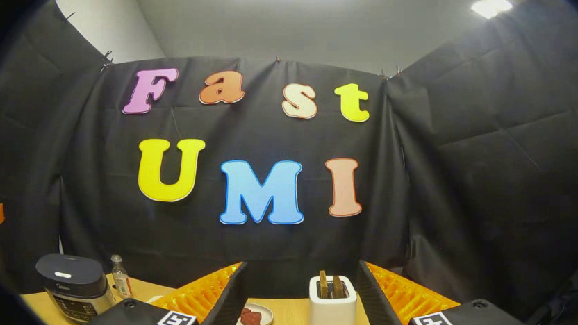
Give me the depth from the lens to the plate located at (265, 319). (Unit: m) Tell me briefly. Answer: 0.527 m or so.
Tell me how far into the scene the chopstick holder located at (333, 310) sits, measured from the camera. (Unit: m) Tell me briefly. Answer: Roughly 0.430 m.
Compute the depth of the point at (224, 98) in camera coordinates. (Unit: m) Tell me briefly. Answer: Approximately 1.127 m.
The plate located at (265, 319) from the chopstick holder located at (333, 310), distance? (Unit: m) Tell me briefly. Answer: Around 0.250 m.
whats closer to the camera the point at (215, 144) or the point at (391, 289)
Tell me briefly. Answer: The point at (391, 289) is nearer.
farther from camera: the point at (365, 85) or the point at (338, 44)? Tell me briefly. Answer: Probably the point at (338, 44).
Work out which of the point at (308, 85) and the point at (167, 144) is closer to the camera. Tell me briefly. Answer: It's the point at (167, 144).
